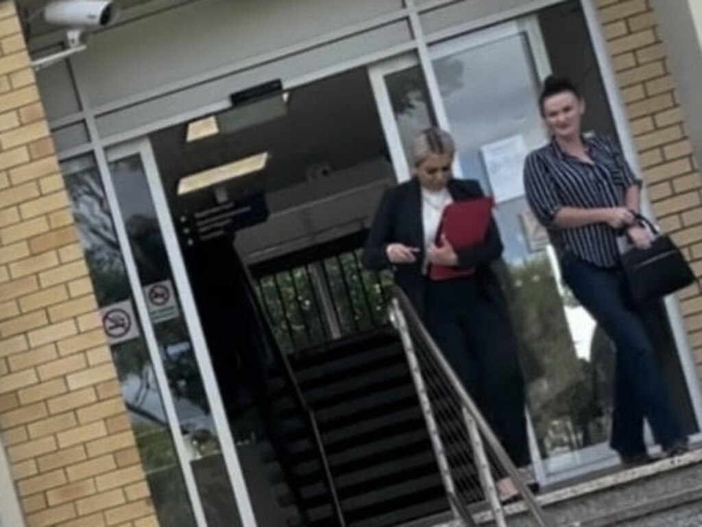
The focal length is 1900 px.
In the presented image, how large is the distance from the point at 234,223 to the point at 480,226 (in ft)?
23.9

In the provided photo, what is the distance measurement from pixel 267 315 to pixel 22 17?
651 centimetres

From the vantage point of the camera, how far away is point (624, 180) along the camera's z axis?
7.94m

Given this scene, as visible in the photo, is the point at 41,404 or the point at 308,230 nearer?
the point at 41,404

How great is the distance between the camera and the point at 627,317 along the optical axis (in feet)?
25.4

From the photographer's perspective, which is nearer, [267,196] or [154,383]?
[154,383]

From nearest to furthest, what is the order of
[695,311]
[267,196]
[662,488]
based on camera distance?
[662,488] < [695,311] < [267,196]

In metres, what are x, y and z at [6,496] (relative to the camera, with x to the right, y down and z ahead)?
(-1.45, 0.98, 7.97)

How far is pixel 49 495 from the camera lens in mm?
8055

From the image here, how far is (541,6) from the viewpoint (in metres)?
9.23

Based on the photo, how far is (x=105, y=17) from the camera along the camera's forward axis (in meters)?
8.29

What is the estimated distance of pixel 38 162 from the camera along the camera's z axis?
7.96m

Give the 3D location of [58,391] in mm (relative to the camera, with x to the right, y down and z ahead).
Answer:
(-1228, 537, 7973)

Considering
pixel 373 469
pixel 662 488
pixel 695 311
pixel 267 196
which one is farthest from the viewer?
pixel 267 196

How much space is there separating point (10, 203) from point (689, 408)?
334cm

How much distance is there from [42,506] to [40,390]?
0.50m

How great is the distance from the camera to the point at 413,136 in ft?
30.5

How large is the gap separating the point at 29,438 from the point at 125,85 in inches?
81.0

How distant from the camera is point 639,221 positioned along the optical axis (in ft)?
25.3

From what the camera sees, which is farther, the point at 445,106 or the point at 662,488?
the point at 445,106

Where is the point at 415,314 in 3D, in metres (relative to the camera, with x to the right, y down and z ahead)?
(0.26, 0.20, 7.57)

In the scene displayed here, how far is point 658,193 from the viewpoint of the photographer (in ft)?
29.4

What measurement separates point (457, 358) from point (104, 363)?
4.86 feet
